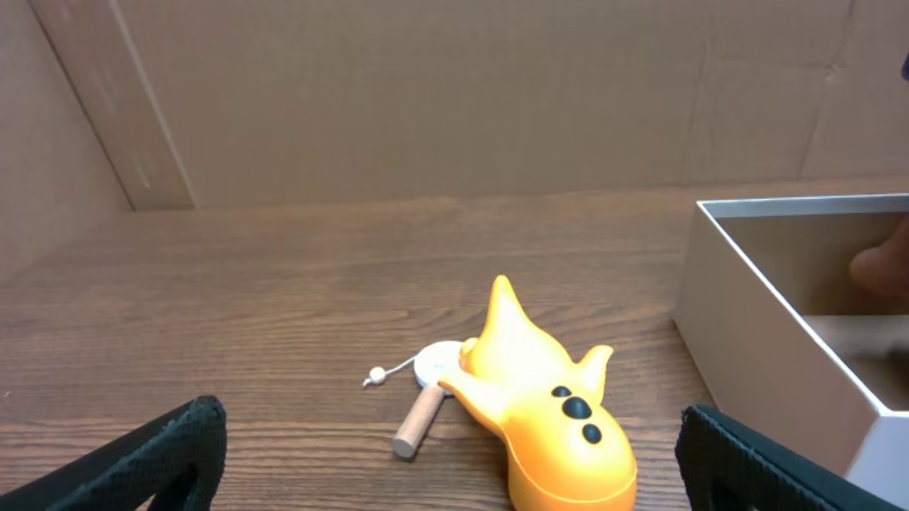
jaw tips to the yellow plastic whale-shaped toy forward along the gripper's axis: 115 mm
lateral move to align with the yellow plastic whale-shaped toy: 40 mm to the right
